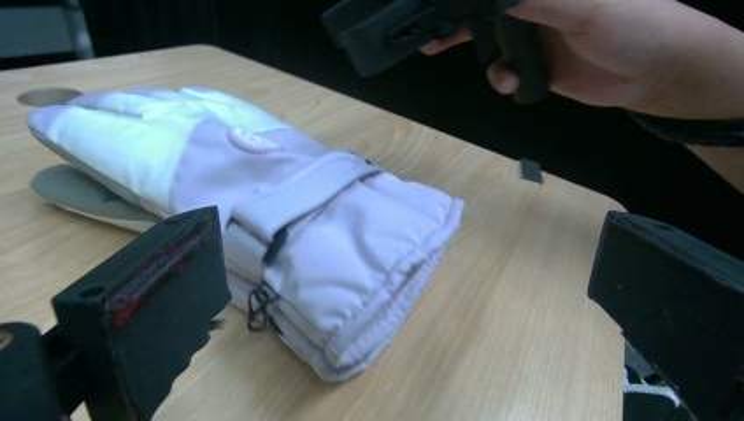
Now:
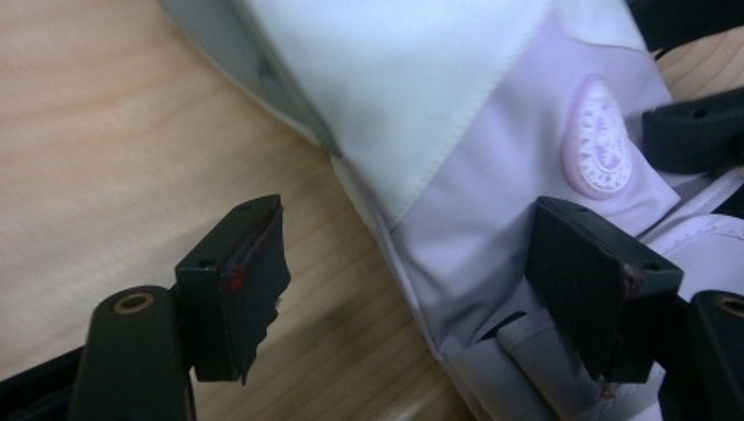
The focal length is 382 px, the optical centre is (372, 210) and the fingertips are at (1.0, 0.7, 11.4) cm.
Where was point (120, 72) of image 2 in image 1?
[10, 237]
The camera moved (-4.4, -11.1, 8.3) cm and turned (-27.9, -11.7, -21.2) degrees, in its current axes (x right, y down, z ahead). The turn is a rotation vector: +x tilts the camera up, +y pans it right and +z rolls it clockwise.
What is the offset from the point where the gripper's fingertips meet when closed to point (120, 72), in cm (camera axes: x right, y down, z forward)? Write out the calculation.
In image 1: (10, 237)
Lens distortion: small
With the camera's turn undone = (10, 237) rotated by (27.9, 11.7, 21.2) degrees = (139, -70)
Shift in y = -70 - 72 = -142 px
Pixels from centre = -70 - 210 = -280 px
Depth = (focal length * move down - pixels from centre * move ahead) / shift = (382 * (-11.1) - (-280) * 8.3) / (-142) = (-4240.2 - (-2324)) / (-142) = -1916.2 / (-142) = 13.5 cm
Right of the camera = (x - centre x) * depth / focal length = (120 - 372) * 13.5 / 382 = -8.9 cm
Down from the camera = (y - centre y) * depth / focal length = (72 - 210) * 13.5 / 382 = -4.9 cm
Offset = (right, down, depth) - fingertips = (-8.9, -4.9, 13.5) - (1.0, 0.7, 11.4) = (-9.9, -5.6, 2.1) cm
Would the fingertips close on that exact spot? no
